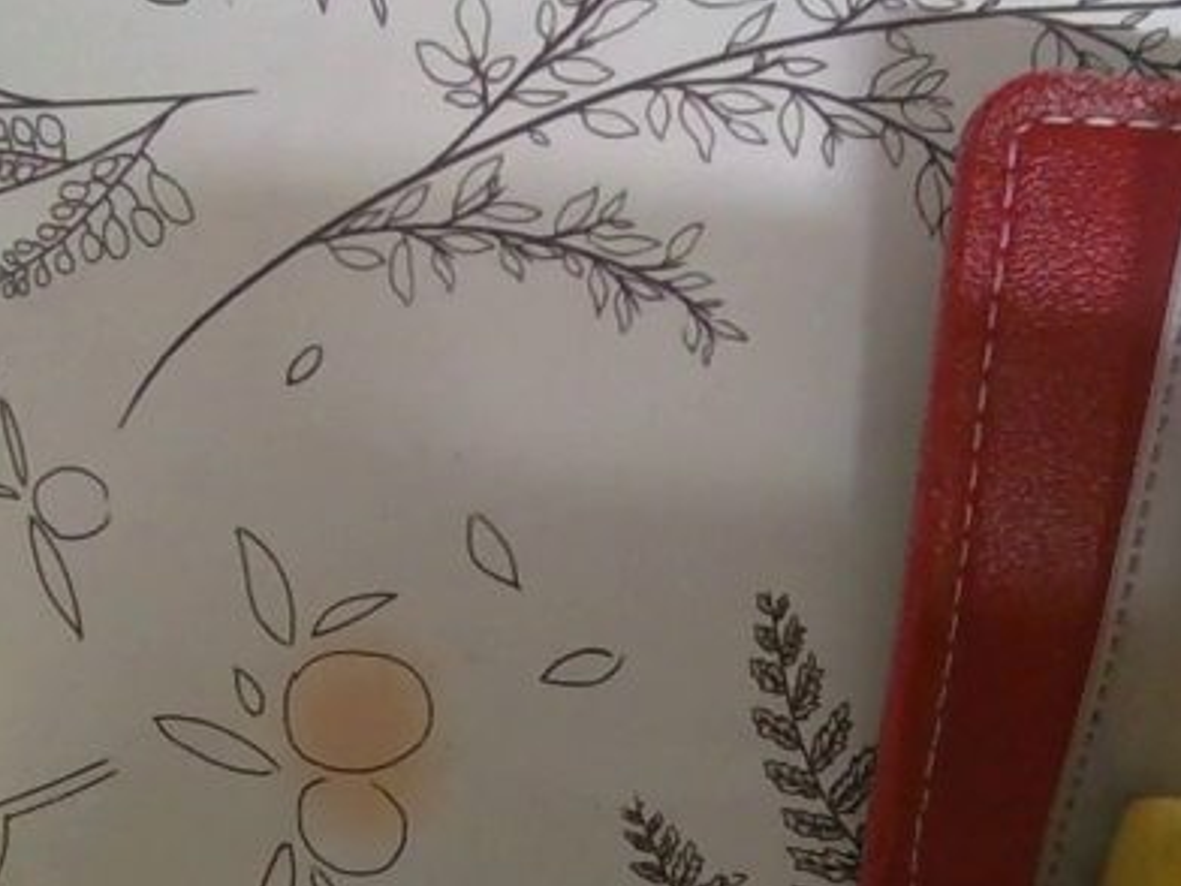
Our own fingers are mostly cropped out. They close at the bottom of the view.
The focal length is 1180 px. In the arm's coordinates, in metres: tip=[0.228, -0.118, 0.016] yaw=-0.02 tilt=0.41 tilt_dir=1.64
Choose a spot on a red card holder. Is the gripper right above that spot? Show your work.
Red card holder: pixel (1077, 164)
Going straight down, the gripper lands at: (553, 830)
Gap right in the picture ≈ 0.041 m
Gap up in the picture ≈ 0.054 m
Picture right, in the arm's axes = (cos(yaw), sin(yaw)) = (cos(-0.02), sin(-0.02)) = (1.000, -0.020)
Picture up, in the arm's axes = (-sin(yaw), cos(yaw)) = (0.020, 1.000)
Move = gap right * picture right + gap up * picture up = 0.041 * (1.000, -0.020) + 0.054 * (0.020, 1.000) = (0.042, 0.053) m
New position = tip + move = (0.228, -0.118) + (0.042, 0.053) = (0.270, -0.065) m
Length of the move = sqrt(0.042^2 + 0.053^2) = 0.068 m
Lined up (within 0.02 m)? 0.068 >= 0.02, so no
